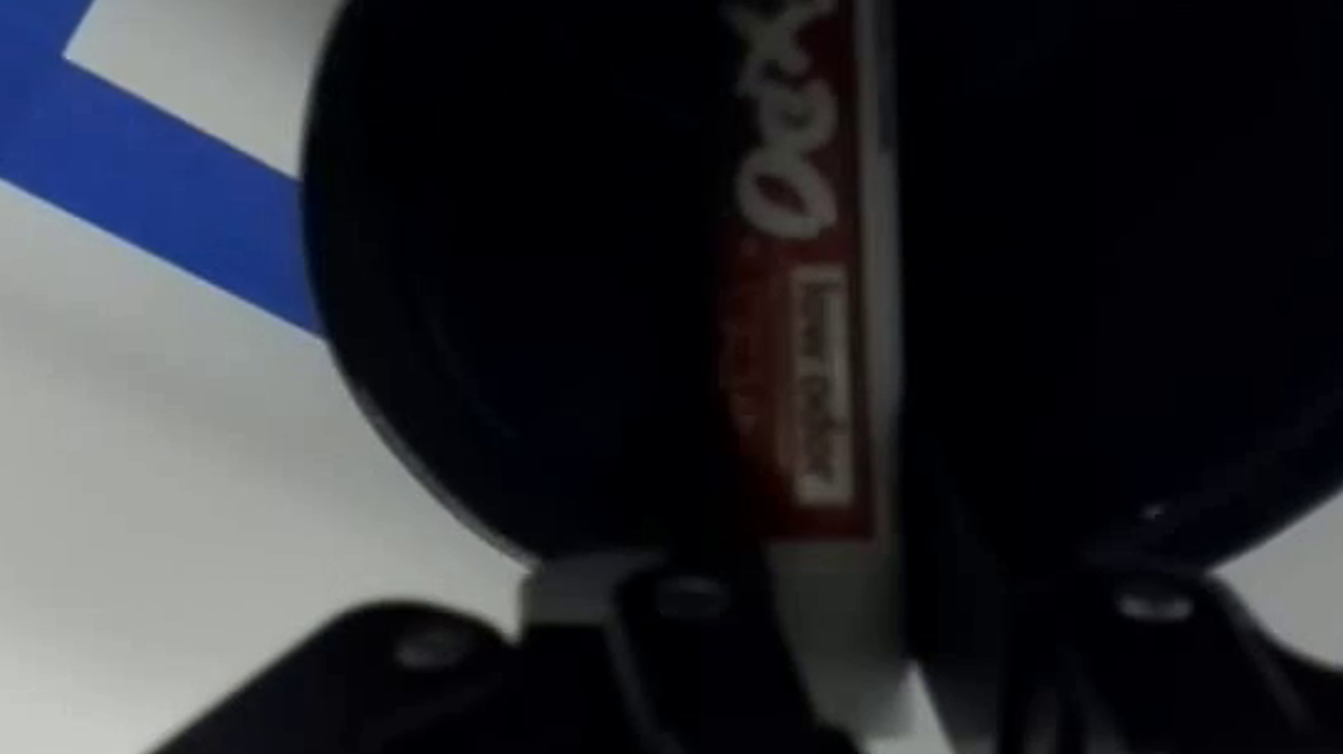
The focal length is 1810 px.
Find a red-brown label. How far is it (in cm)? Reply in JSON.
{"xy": [797, 270], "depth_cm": 16.4}
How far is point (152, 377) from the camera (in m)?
0.283
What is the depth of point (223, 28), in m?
0.243
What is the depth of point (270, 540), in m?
0.305
